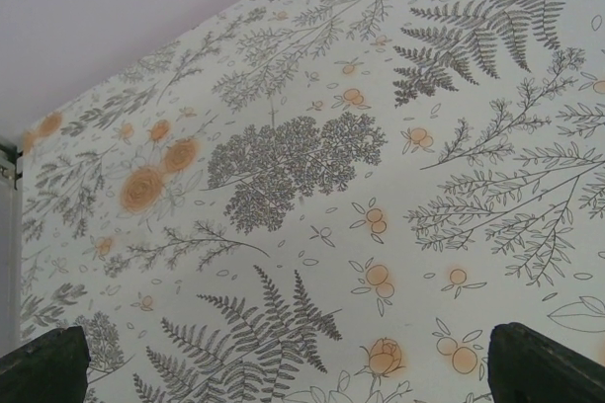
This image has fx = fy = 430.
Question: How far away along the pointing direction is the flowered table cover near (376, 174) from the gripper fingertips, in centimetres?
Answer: 18.1 centimetres

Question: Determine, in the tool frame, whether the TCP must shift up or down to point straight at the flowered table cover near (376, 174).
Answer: down

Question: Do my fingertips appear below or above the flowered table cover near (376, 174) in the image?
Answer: below

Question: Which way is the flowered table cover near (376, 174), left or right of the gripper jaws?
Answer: right

